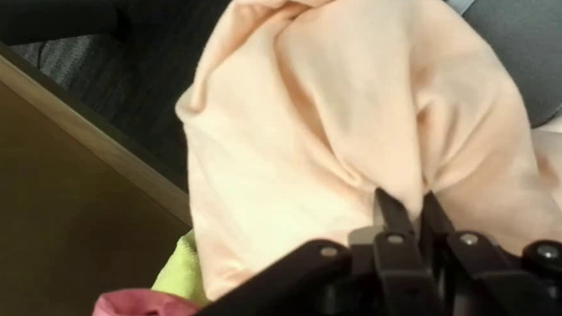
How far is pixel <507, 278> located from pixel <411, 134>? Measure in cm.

about 6.1cm

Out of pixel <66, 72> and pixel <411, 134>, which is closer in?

pixel <411, 134>

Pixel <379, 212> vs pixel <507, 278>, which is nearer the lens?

pixel <507, 278>

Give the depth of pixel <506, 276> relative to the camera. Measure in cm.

about 9.9cm

